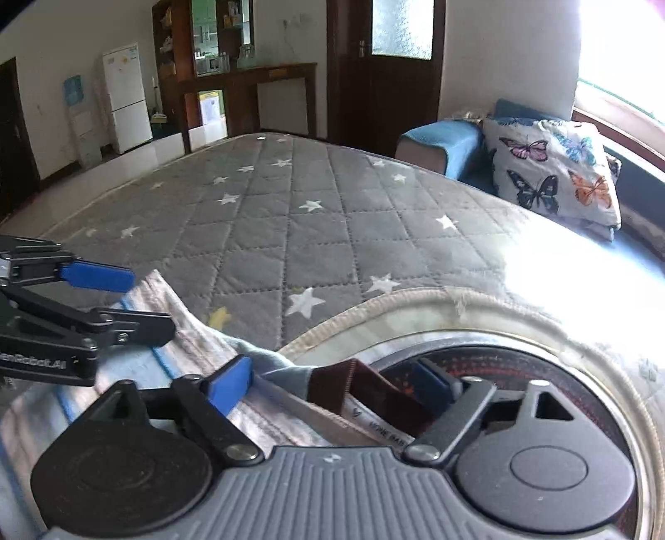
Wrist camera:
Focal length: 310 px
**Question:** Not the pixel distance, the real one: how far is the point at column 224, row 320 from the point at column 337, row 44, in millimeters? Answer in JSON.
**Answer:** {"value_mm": 2290}

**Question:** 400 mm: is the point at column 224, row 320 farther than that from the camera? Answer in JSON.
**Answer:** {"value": false}

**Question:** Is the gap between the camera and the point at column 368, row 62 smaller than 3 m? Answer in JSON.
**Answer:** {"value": true}

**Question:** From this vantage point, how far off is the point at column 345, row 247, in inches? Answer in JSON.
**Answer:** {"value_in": 10.2}

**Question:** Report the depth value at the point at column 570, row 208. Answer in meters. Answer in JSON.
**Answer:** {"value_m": 0.909}

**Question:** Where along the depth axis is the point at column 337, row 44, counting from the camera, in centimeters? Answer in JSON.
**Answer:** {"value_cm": 168.8}

